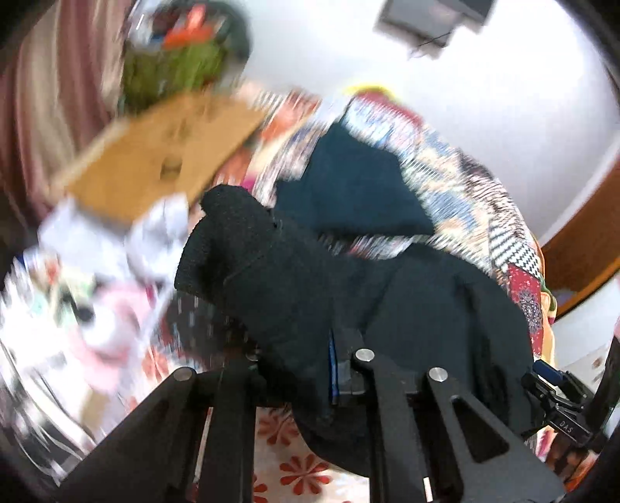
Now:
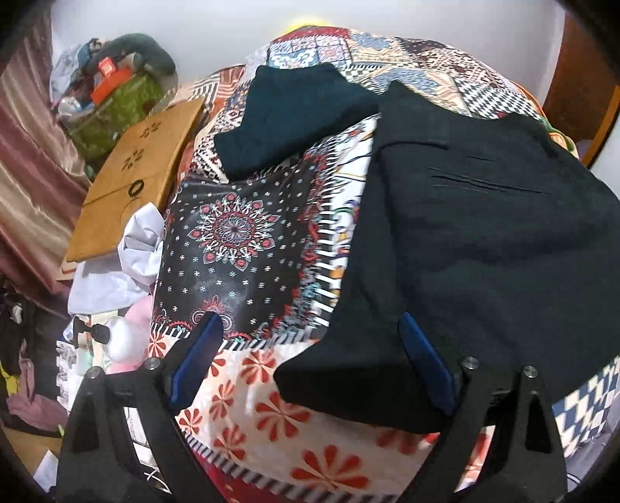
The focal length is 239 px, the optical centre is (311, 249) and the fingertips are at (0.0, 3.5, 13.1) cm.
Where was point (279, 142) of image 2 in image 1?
[334, 214]
